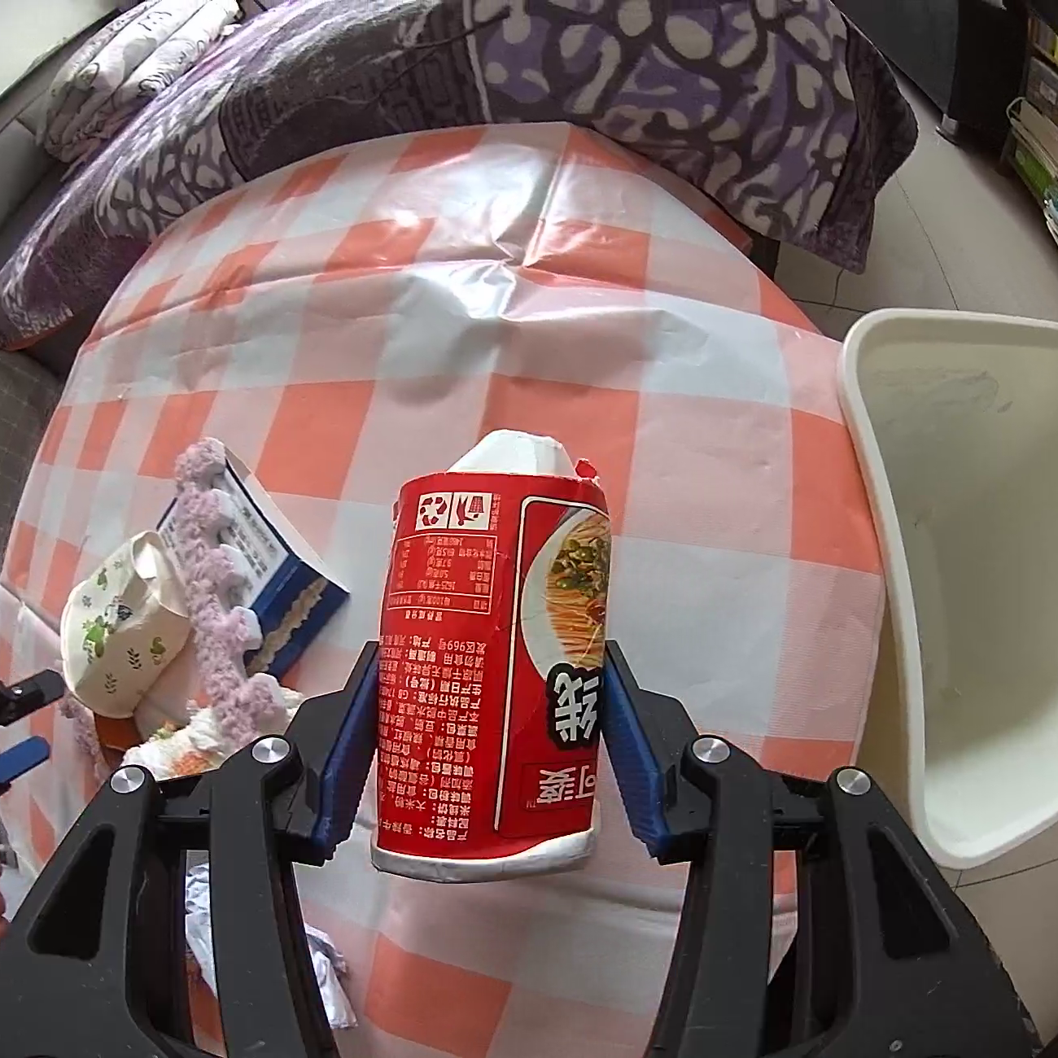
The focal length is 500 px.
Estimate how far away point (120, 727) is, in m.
0.194
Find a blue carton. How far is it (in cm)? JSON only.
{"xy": [283, 562], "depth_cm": 17.6}
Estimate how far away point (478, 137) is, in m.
0.256
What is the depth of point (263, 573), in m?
0.178
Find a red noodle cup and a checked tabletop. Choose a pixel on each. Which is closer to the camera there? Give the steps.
Red noodle cup: at (495, 676), depth ≈ 9.4 cm
Checked tabletop: at (576, 343), depth ≈ 18.0 cm
Depths: 9.4 < 18.0
Closer: red noodle cup
